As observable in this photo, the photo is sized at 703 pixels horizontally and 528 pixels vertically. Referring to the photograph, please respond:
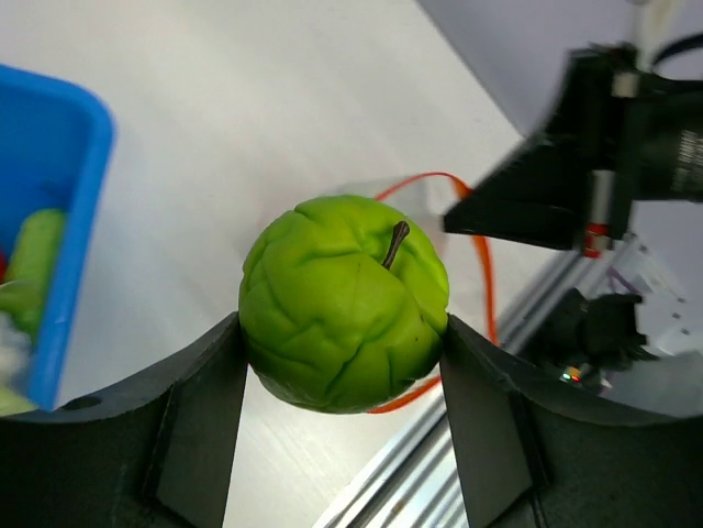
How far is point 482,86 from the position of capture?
725 millimetres

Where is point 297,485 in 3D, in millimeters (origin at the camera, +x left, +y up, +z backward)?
(58, -223, -437)

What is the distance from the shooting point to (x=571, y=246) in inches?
9.68

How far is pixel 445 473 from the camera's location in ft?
1.646

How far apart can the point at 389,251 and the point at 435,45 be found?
0.699 meters

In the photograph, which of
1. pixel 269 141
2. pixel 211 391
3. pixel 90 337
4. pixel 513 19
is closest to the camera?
pixel 211 391

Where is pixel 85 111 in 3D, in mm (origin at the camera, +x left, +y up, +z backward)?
(220, 128, -348)

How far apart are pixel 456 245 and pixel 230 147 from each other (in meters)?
0.327

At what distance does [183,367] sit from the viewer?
0.094 meters

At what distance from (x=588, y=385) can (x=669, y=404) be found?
185 mm

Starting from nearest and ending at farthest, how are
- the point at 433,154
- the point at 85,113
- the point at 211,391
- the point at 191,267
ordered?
the point at 211,391 → the point at 85,113 → the point at 191,267 → the point at 433,154

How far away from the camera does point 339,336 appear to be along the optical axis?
11.1 centimetres

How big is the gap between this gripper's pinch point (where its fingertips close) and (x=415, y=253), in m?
0.036

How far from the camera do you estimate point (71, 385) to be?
1.275 ft

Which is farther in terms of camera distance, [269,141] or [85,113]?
[269,141]

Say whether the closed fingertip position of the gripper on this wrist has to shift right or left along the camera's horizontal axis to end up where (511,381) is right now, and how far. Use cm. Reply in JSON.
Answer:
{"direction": "right", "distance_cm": 3.4}

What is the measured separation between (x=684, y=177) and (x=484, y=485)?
0.632 feet

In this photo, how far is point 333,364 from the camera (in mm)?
113

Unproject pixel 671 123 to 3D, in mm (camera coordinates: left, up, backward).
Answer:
(-148, 67, -196)

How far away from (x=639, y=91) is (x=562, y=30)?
1.973ft

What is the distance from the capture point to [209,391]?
0.098 metres

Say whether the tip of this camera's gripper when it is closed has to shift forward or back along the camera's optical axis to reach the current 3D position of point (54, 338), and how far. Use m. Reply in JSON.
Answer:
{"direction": "forward", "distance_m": 0.140}

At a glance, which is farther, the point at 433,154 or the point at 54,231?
the point at 433,154

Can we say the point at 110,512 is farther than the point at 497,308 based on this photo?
No

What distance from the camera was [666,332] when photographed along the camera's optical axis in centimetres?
46.1

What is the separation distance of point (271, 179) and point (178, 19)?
24.2 centimetres

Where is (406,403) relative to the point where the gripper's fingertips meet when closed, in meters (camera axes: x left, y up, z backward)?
(-0.066, -0.141, -0.359)
